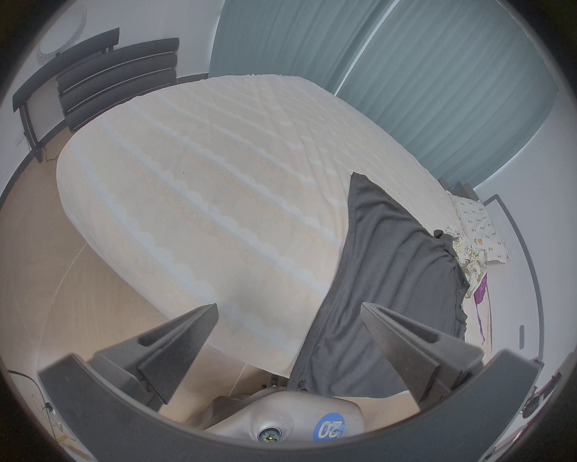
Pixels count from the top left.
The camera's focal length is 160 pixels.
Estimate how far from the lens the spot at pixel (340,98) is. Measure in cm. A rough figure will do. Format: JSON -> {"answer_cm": 113}
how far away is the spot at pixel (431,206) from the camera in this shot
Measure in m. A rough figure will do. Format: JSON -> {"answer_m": 0.56}
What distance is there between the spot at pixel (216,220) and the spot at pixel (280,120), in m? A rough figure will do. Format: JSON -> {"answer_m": 0.33}
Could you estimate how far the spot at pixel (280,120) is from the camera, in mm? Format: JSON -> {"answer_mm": 351}
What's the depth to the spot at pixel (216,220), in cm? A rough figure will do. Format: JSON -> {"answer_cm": 18}
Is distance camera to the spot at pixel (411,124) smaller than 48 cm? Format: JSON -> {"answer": false}
